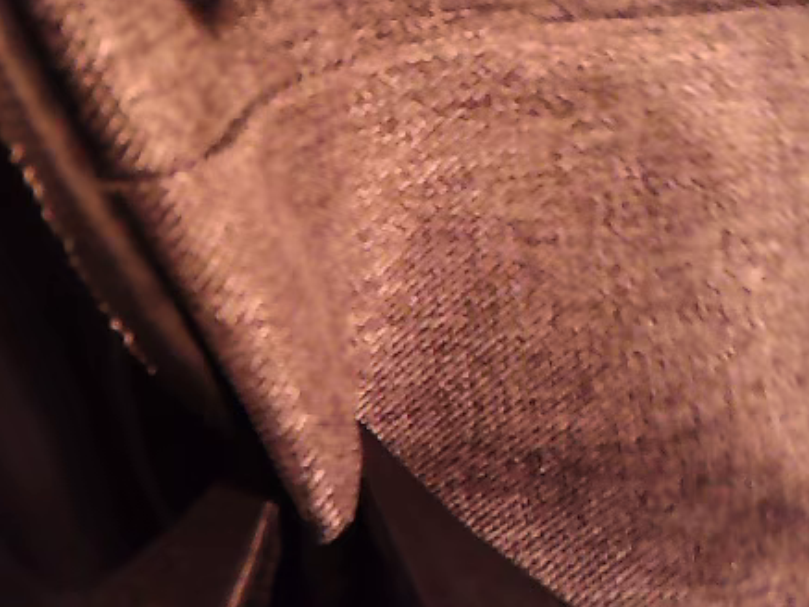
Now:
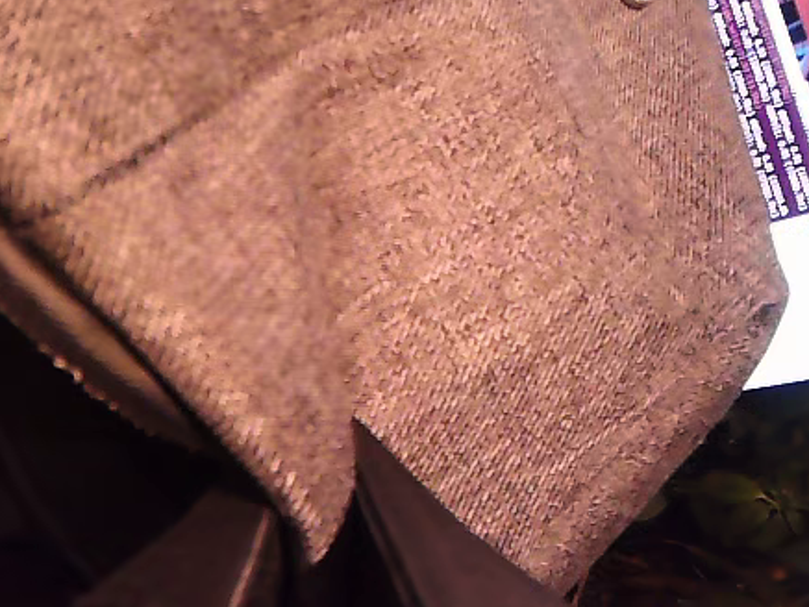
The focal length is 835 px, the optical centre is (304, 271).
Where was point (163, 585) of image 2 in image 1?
on the gripper
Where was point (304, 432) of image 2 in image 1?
moved
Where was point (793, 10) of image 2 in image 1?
out of view
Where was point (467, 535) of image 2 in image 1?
on the gripper
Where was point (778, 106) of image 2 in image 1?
out of view
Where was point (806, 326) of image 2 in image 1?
out of view
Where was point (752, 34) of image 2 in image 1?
out of view
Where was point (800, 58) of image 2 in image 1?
out of view
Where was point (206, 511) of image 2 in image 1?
on the gripper
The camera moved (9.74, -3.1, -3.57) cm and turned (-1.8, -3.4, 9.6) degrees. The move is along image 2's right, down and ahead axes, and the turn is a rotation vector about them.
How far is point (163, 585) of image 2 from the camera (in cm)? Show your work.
Match in image 1: it moves with the camera, so can't triangulate
Estimated depth ≈ 8.2 cm
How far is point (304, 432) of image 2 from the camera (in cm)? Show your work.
Match in image 1: it moved, so can't triangulate
Estimated depth ≈ 10.3 cm
